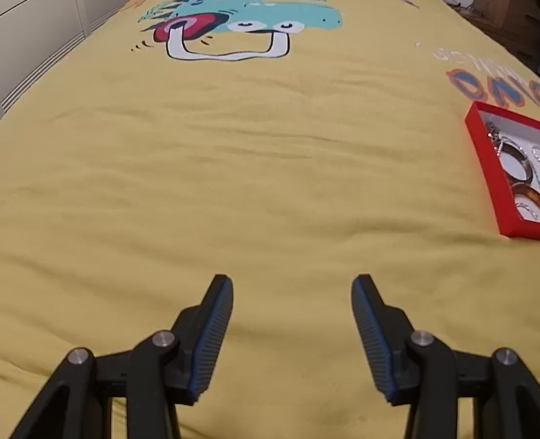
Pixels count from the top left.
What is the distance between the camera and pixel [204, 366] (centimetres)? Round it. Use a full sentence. Along the camera's viewing axis, pixel [204, 366] is 8 cm out.
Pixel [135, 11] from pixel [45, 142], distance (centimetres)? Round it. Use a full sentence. The distance separating pixel [135, 11] and pixel [45, 142] is roughly 71 cm.
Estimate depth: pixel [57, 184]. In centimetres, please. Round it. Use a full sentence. The estimated depth of pixel [57, 184] from the camera is 32 cm.
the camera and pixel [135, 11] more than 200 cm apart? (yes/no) no
